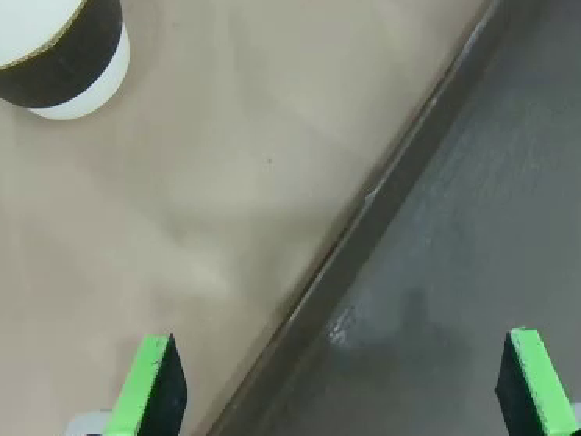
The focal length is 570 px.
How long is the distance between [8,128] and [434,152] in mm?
202

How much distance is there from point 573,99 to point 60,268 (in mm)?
265

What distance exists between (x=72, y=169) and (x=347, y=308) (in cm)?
13.9

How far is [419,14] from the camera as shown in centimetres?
26.2

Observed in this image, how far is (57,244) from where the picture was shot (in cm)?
24.3

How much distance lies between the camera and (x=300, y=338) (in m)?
0.240

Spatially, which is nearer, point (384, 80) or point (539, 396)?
point (539, 396)

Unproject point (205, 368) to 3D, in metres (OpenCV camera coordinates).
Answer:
(-0.038, 0.066, 0.243)

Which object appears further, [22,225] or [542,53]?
[542,53]

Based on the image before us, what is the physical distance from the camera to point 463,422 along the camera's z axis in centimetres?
24.5

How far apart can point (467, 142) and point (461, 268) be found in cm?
5.9

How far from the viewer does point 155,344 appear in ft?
0.430

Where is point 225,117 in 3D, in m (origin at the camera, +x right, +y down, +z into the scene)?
(-0.030, -0.045, 0.252)

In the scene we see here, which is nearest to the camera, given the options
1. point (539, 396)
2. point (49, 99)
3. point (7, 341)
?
point (539, 396)

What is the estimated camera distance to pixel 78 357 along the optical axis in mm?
240

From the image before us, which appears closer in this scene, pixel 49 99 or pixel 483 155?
pixel 49 99

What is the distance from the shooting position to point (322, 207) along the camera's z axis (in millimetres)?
251

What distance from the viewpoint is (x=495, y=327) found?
0.819ft

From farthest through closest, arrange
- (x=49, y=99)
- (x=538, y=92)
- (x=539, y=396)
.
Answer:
(x=538, y=92), (x=49, y=99), (x=539, y=396)

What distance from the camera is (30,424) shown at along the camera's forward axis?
0.772ft

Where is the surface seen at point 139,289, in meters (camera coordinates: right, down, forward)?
(-0.067, 0.032, 0.244)

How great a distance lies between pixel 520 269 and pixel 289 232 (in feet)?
0.364

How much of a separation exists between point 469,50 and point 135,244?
17.1cm
